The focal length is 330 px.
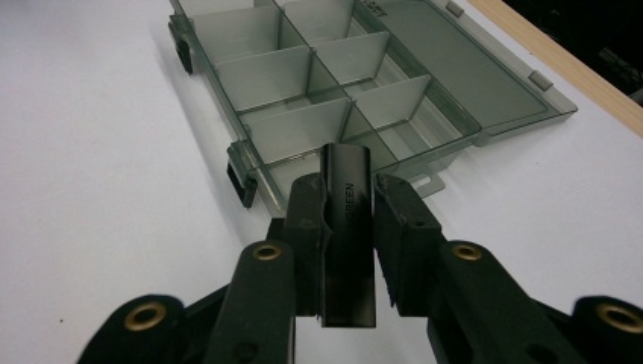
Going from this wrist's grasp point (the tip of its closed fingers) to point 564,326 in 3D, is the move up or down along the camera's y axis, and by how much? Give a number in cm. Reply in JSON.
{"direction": "down", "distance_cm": 2.0}

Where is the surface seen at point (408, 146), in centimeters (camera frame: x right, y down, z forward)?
(6.1, -2.4, 22.9)

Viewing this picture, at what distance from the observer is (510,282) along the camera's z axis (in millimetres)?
60

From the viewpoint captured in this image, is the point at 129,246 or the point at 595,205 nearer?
the point at 129,246

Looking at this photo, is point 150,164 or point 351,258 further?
point 150,164

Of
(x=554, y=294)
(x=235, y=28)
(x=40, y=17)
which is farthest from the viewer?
(x=40, y=17)

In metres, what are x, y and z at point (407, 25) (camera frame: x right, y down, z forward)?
(0.082, -0.149, 0.312)

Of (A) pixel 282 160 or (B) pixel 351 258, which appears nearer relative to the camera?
(B) pixel 351 258

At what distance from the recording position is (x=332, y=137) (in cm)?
21.0

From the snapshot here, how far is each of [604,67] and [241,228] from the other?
2007 mm

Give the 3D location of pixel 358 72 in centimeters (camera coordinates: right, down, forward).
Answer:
(2.9, -8.3, 24.9)

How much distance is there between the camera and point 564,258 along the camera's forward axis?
0.663 ft

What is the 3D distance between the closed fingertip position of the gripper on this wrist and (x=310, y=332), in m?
0.08

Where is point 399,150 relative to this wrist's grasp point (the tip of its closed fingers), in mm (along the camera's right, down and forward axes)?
(45, -27, 113)

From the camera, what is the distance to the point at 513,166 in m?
0.24

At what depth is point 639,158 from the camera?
26.5cm

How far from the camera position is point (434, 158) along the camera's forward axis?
0.18 meters

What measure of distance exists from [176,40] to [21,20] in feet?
0.43

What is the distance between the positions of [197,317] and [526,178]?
0.797 ft

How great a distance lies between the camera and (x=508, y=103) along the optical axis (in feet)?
0.89

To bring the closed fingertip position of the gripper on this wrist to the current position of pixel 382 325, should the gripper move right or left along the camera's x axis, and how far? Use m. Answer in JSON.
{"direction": "right", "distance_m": 0.022}

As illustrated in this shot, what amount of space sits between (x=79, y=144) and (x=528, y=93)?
0.34 m

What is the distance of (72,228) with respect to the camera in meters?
0.17

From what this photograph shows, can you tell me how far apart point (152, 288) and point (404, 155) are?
0.17m

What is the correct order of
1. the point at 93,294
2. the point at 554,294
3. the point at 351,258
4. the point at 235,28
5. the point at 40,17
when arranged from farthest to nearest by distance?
the point at 40,17
the point at 235,28
the point at 554,294
the point at 93,294
the point at 351,258

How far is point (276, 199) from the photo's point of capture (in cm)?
14.8

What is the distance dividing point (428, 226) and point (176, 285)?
0.442 feet
